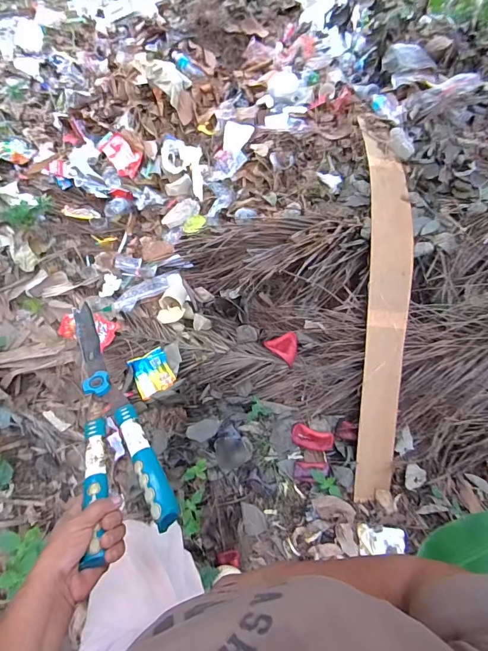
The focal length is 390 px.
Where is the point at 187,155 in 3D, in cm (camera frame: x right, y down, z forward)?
(-23.7, -70.9, 164.2)

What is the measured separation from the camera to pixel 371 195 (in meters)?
1.424

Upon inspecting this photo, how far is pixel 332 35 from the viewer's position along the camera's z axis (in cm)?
195.4

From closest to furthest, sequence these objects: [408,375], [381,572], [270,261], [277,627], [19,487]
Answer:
[277,627]
[381,572]
[19,487]
[408,375]
[270,261]

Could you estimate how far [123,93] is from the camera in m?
1.785

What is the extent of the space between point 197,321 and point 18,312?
0.654 metres

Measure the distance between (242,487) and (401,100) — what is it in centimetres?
168.1

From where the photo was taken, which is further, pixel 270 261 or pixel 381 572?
pixel 270 261

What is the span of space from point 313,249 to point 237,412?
2.104 feet

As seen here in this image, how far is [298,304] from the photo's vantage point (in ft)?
5.028

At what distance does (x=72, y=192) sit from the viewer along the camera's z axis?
5.504 ft

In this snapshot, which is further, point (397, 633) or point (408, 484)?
point (408, 484)

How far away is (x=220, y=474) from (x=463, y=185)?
1.364 metres

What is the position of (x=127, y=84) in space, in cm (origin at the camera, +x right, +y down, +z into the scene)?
(-52.3, -108.6, 176.7)

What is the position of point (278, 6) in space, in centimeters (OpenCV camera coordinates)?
(19.5, -179.2, 220.4)

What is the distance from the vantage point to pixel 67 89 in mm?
1830

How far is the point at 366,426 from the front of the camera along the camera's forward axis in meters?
1.313

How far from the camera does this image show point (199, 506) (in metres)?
1.218

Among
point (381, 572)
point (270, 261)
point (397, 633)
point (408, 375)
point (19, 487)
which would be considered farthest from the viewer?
point (270, 261)

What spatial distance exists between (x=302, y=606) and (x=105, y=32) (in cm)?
288.8

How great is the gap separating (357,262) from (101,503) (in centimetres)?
116.6

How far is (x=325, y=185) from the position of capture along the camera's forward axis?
159.7 cm

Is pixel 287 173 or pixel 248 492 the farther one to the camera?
pixel 287 173
